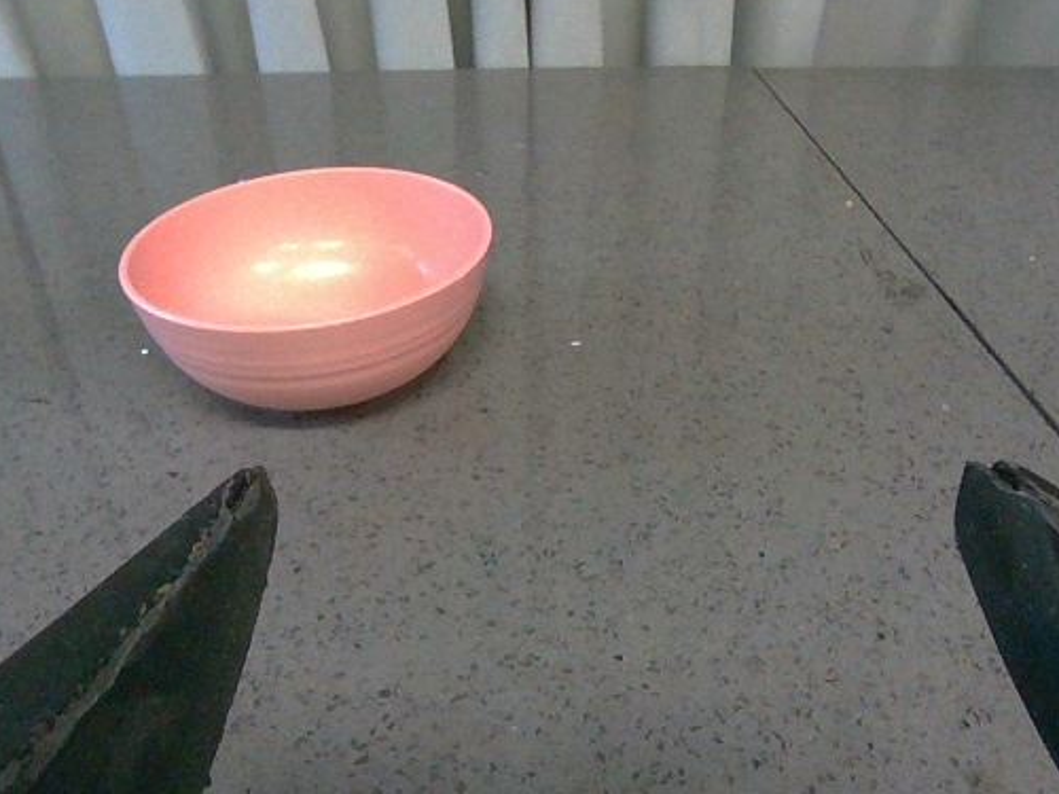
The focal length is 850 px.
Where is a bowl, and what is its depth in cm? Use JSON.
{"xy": [308, 286], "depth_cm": 37.8}
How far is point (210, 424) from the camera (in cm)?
31.1
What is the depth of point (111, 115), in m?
0.624
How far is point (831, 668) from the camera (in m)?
0.220
